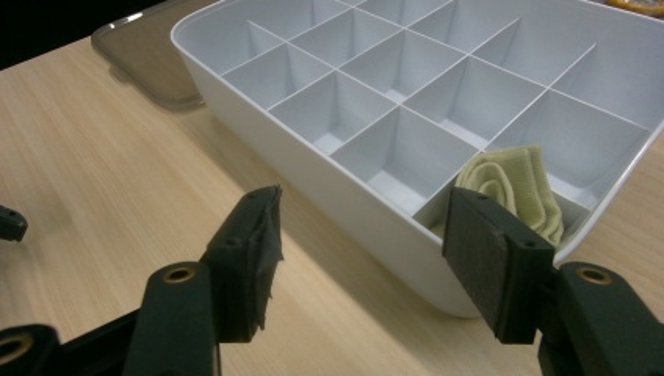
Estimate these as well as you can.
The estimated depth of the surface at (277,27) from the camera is 13.2 inches.
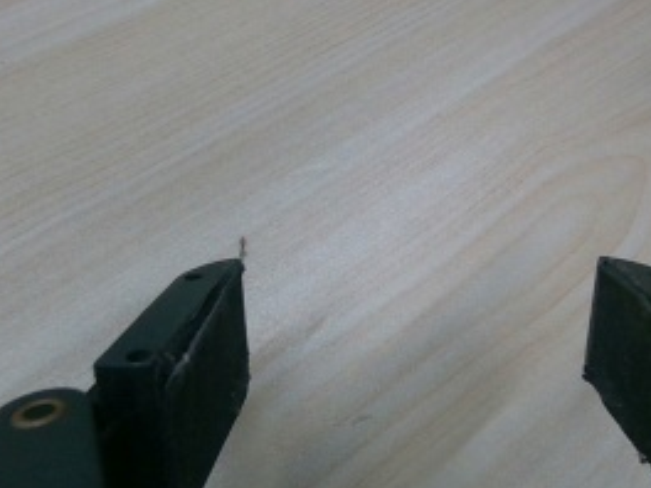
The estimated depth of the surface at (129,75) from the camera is 6.1 inches.
